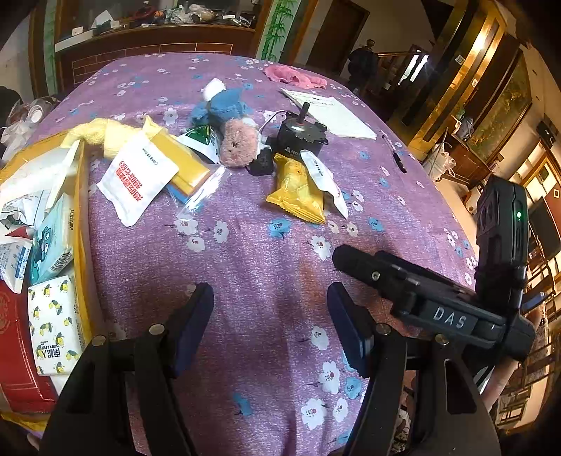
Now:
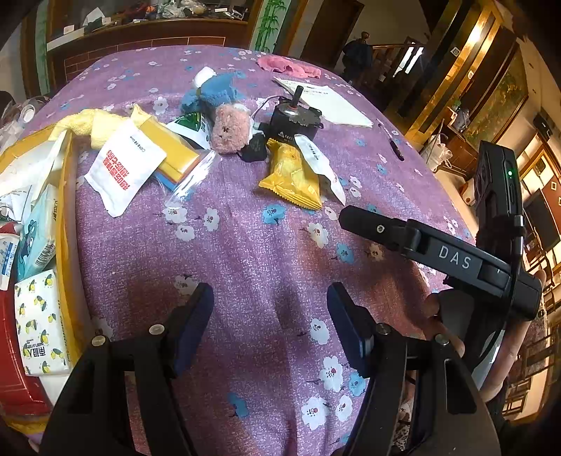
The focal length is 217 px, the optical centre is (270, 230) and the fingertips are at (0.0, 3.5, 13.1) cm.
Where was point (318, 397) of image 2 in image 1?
[317, 398]
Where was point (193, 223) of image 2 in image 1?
[203, 235]
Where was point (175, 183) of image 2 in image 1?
[187, 196]
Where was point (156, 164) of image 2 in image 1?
[168, 177]
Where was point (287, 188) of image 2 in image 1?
[293, 203]
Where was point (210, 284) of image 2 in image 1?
[218, 291]
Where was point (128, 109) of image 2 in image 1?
[139, 119]
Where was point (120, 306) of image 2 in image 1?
[133, 311]
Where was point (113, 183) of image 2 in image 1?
[126, 193]
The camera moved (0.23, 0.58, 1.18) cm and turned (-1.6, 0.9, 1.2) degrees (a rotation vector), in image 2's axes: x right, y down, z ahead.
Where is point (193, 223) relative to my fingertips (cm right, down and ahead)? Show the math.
Same point in image 1: (203, 235)
Lens distortion: small
Corrected for the turn = (203, 235) rotated by (1.6, -0.9, -1.2) degrees = (199, 230)
Parallax in y = 230 - 223 = 7 px, too small to triangulate
Estimated depth ≈ 16.5 cm
Right of the camera ≈ -6.1 cm
Down from the camera ≈ -0.6 cm
Offset = (right, down, depth) - fingertips = (-6.1, -0.6, 16.5) - (0.0, 3.5, 13.1) = (-6.1, -4.1, 3.4) cm
If I closed now, would that point be between the fingertips? no
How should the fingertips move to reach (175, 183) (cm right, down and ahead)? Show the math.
Same point in image 1: (187, 196)
Lens distortion: small
Corrected for the turn = (187, 196) rotated by (1.6, -0.9, -1.2) degrees = (182, 191)
Parallax in y = 191 - 183 = 8 px, too small to triangulate
Estimated depth ≈ 16.7 cm
Right of the camera ≈ -7.9 cm
Down from the camera ≈ -3.9 cm
Offset = (right, down, depth) - fingertips = (-7.9, -3.9, 16.7) - (0.0, 3.5, 13.1) = (-7.9, -7.4, 3.6) cm
If I closed now, would that point be between the fingertips? no
